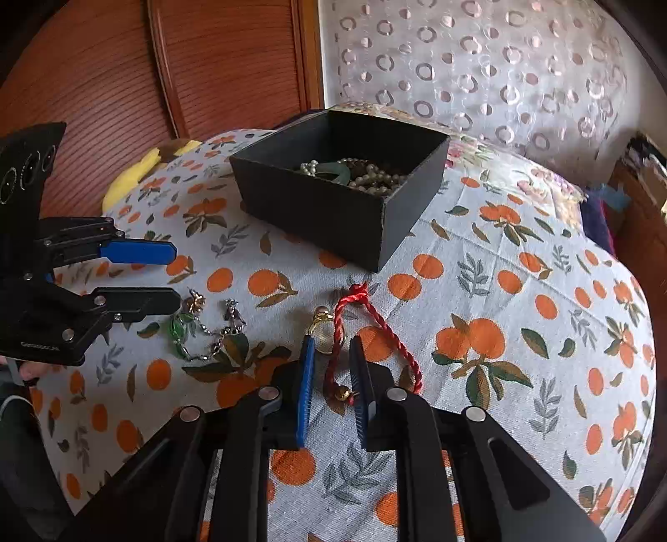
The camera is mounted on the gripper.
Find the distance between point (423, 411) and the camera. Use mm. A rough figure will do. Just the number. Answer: 69
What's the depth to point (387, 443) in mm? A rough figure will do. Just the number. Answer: 67
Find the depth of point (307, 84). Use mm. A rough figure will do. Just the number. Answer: 1057
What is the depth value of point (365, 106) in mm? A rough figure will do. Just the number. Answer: 1138
